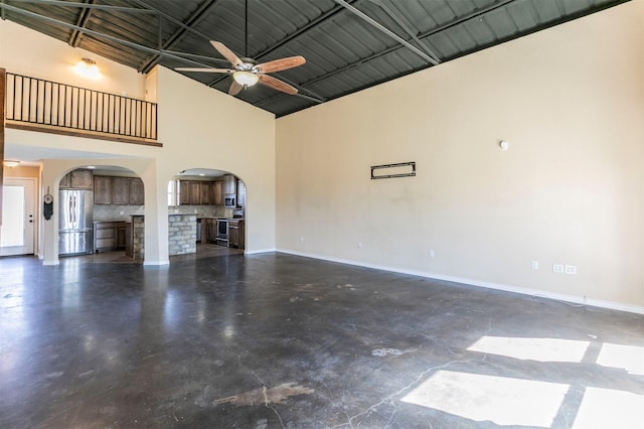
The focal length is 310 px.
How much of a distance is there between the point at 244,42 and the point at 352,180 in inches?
146

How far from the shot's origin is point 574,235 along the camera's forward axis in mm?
4484

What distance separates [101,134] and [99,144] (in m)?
0.24

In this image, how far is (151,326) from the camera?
3.60 m

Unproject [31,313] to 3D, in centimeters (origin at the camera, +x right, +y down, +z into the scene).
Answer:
(-375, 128, 400)

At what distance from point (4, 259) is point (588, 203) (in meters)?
12.7

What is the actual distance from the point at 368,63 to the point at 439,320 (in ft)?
16.5

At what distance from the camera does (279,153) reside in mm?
9445

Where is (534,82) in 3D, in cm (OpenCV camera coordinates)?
(328, -204, 477)

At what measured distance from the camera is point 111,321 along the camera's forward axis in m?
3.76

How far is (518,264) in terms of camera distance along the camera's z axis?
5008 millimetres

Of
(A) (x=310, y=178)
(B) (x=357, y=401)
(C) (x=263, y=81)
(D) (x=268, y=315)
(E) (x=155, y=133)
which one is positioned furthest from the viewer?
(A) (x=310, y=178)

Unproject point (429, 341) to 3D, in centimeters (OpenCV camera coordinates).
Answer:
(112, 133, 323)

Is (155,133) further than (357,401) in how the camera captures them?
Yes

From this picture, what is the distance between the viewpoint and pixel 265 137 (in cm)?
933

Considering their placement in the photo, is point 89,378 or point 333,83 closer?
point 89,378

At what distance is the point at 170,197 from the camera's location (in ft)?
36.0

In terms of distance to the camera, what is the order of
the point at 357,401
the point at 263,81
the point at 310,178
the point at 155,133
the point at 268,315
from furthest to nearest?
the point at 310,178 → the point at 155,133 → the point at 263,81 → the point at 268,315 → the point at 357,401

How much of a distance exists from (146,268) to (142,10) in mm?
5103

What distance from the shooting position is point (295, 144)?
8.93 metres

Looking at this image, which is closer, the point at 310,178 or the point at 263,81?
the point at 263,81

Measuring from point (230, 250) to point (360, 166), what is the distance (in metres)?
5.04

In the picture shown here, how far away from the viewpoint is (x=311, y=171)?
848 centimetres
